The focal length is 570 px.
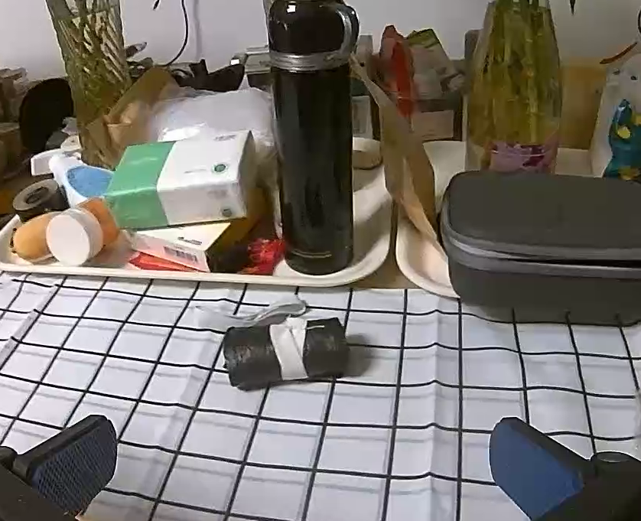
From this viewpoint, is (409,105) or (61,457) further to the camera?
(409,105)

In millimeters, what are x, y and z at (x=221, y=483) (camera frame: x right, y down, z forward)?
(-63, 142, 344)

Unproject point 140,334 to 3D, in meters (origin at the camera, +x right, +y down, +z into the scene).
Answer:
(-0.151, 0.062, 0.463)

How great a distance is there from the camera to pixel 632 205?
43.8cm

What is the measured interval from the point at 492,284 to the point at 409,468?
0.155 m

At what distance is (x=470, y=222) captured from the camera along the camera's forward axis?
0.437m

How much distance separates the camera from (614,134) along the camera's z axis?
1.745 ft

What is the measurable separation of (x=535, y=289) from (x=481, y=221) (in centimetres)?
6.8

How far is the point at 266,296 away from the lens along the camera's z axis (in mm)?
497

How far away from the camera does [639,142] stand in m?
0.520

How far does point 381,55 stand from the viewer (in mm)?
909

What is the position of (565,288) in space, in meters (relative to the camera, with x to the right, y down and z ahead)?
(0.185, 0.020, 0.406)

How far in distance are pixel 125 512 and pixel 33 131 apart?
33.32 inches

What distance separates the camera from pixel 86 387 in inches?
16.36

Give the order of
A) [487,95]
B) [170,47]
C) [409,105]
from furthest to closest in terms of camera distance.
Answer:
[170,47], [409,105], [487,95]

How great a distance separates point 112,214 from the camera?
0.522 metres

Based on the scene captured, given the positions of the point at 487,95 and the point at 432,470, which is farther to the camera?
the point at 487,95

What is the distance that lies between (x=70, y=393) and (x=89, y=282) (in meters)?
0.145

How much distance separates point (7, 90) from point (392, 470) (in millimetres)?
1143

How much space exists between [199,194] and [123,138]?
167mm

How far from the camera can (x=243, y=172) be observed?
513 mm

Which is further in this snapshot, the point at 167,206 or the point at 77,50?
the point at 77,50

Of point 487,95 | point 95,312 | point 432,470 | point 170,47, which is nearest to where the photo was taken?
point 432,470
